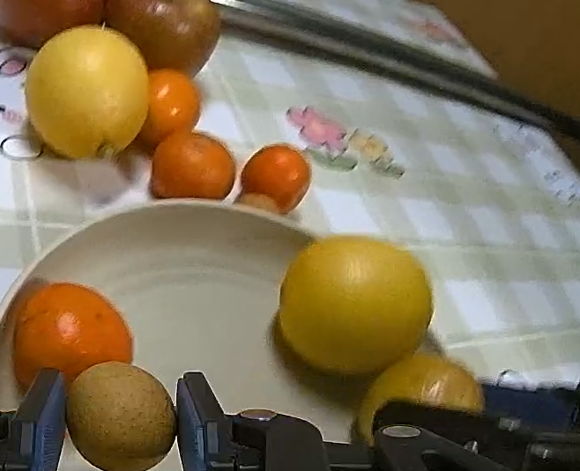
Is the spot at 48,347 or the spot at 122,394 the nearer one?
=> spot at 122,394
i need the depth for the small round russet-brown fruit seen at 121,419
Answer in centimeters. A rough figure will do. Number only.
=> 13
distance from camera to the spot at 409,161? Answer in centimeters. A rough figure will do. Number only.
=> 43
When you look at this photo, can you tell me which of the two, the spot at 457,13 or the spot at 425,371, is positioned farther away from the camera that took it?
=> spot at 457,13
How much distance separates the camera from the spot at 117,285? Answer in centimeters. A rough figure will do. Number only.
=> 23
Please give distance of the spot at 468,175 from the spot at 117,285. Answer in centimeters. A rough figure will do. Number only.
=> 31
